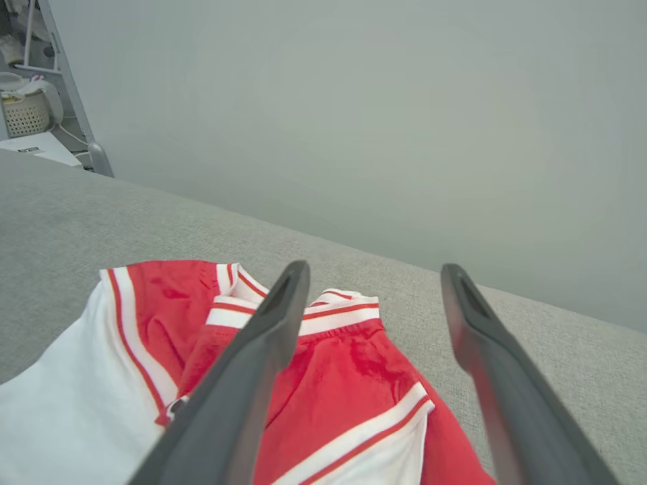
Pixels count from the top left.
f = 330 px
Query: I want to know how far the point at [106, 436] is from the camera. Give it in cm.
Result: 17
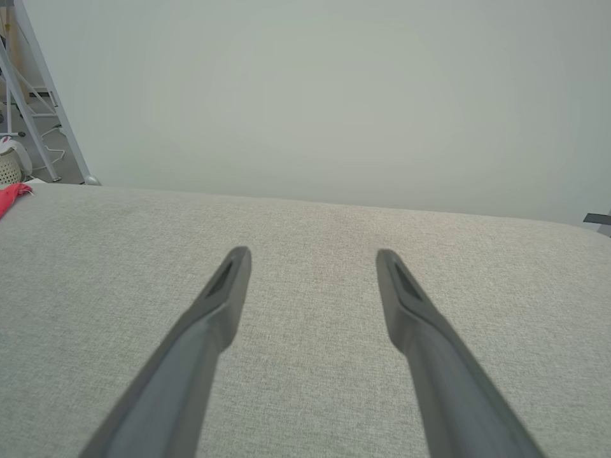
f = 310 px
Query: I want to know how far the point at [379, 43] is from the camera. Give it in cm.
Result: 48
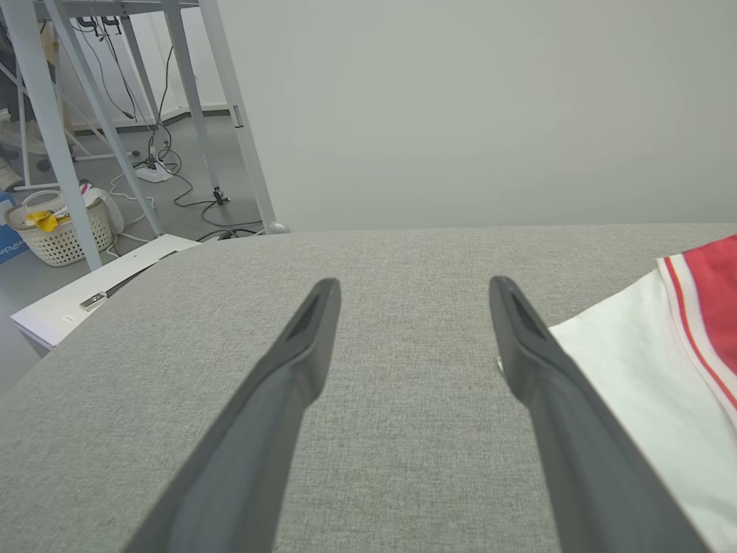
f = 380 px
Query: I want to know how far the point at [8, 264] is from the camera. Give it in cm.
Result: 114
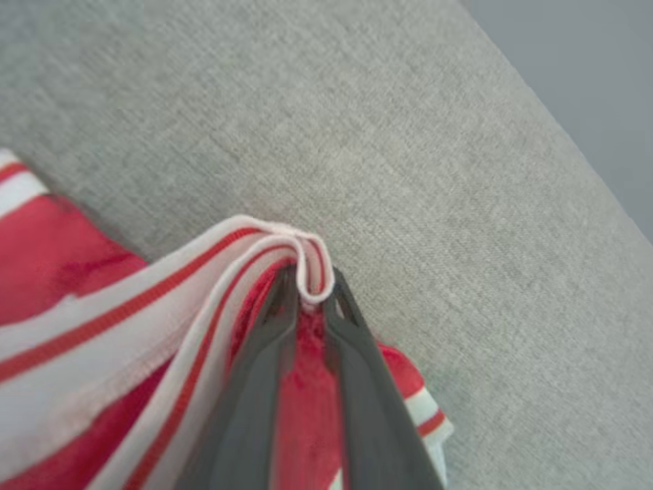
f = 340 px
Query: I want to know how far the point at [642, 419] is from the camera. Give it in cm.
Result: 16
